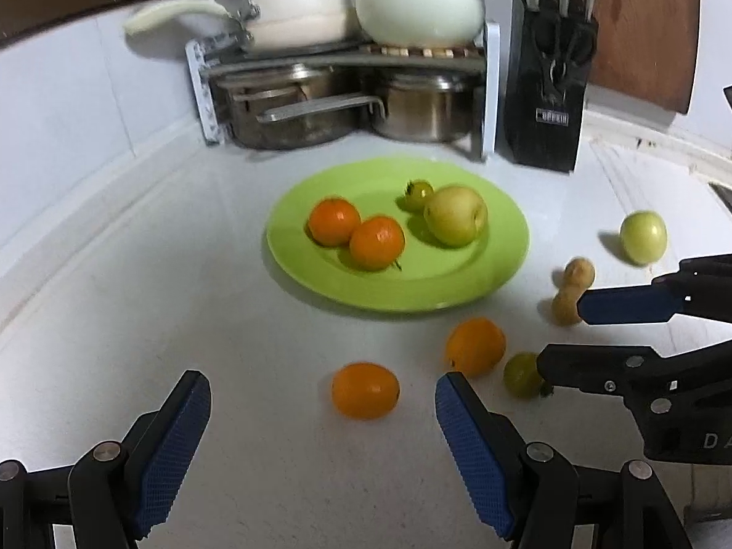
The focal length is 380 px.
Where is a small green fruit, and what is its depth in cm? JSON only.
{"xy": [417, 193], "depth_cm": 32.6}
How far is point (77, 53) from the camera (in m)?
0.307
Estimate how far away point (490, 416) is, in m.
0.086
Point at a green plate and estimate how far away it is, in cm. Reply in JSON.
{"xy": [488, 267], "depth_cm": 26.1}
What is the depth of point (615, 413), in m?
0.171
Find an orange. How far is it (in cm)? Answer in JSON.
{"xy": [365, 390], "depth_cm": 18.6}
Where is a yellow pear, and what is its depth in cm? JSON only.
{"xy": [455, 215], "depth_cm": 27.1}
